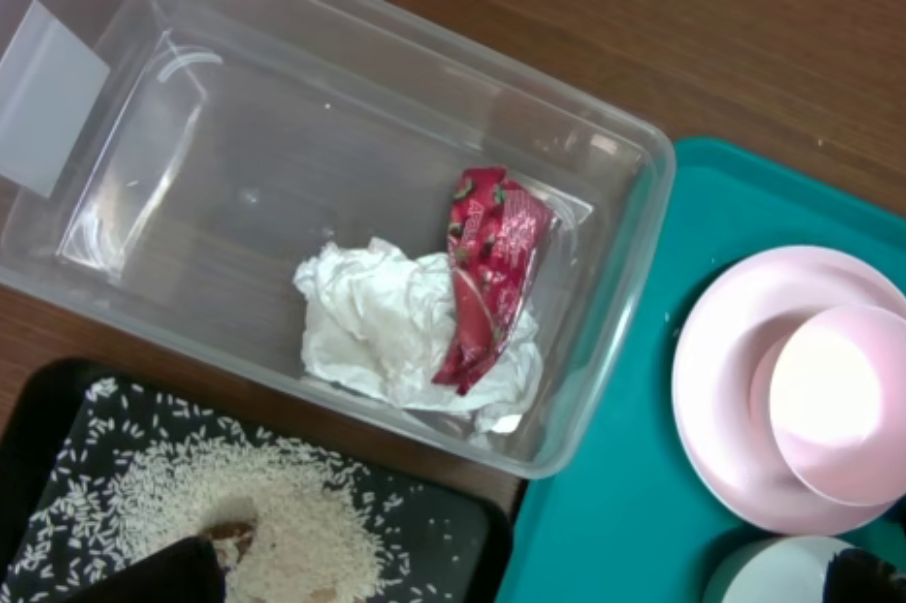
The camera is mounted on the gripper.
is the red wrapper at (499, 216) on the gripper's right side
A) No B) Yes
A) No
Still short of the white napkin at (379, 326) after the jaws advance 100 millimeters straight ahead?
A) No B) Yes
B) Yes
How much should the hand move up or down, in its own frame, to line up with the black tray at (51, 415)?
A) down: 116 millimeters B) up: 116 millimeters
A) down: 116 millimeters
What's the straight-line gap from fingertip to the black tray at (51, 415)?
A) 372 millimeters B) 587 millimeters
A) 372 millimeters
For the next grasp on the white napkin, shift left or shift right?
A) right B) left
B) left
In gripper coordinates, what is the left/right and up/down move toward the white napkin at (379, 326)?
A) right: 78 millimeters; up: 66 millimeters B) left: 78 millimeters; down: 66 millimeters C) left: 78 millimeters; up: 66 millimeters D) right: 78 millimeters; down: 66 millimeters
B) left: 78 millimeters; down: 66 millimeters
